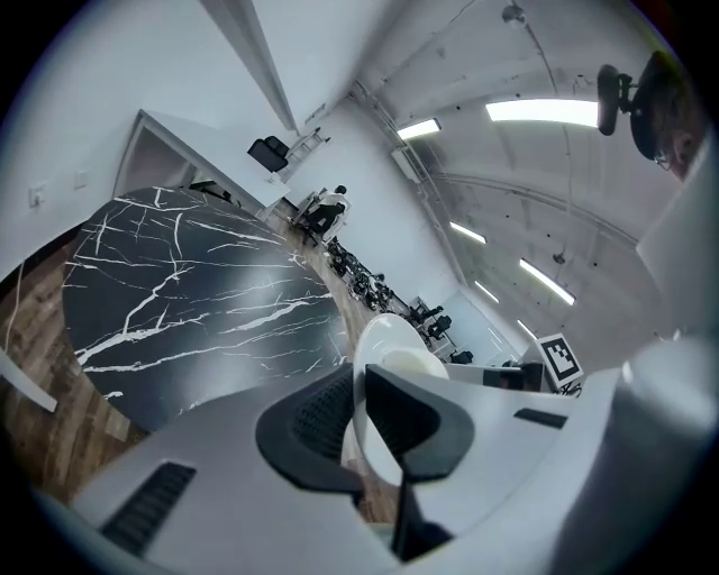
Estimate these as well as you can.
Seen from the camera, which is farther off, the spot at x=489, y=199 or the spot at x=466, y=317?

The spot at x=466, y=317, by depth.

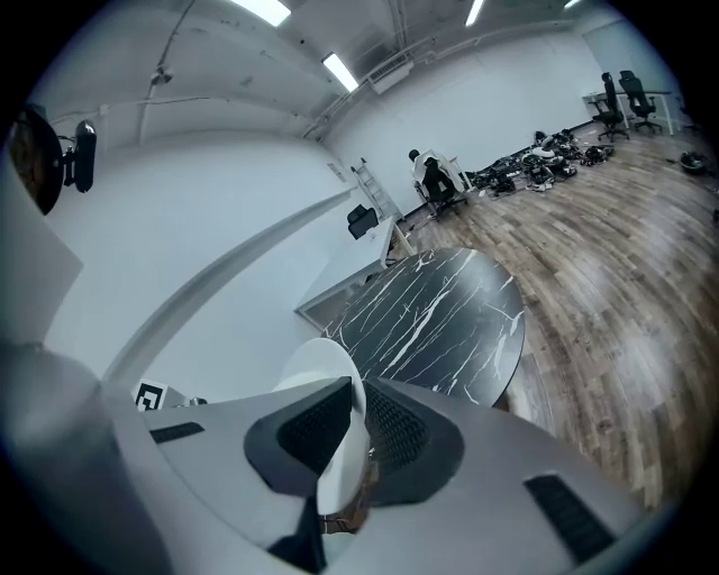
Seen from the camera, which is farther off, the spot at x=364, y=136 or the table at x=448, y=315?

The spot at x=364, y=136, by depth.

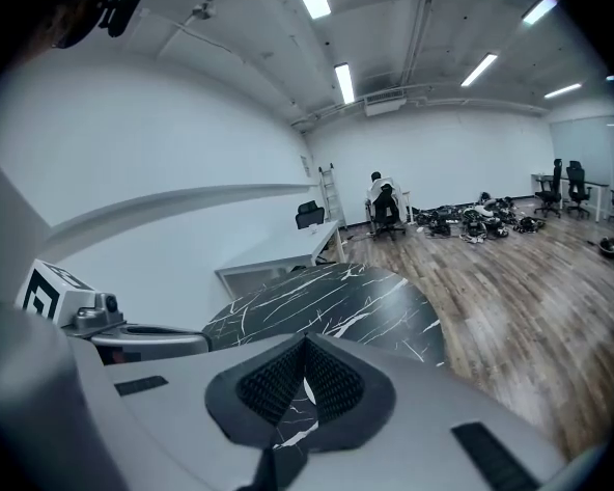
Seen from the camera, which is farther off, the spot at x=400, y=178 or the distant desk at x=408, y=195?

The spot at x=400, y=178, by depth.

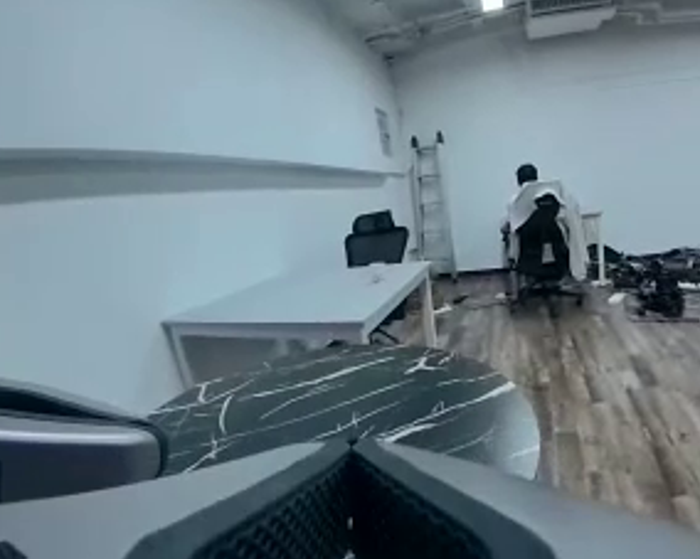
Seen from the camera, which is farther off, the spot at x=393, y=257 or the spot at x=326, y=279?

The spot at x=393, y=257, by depth.

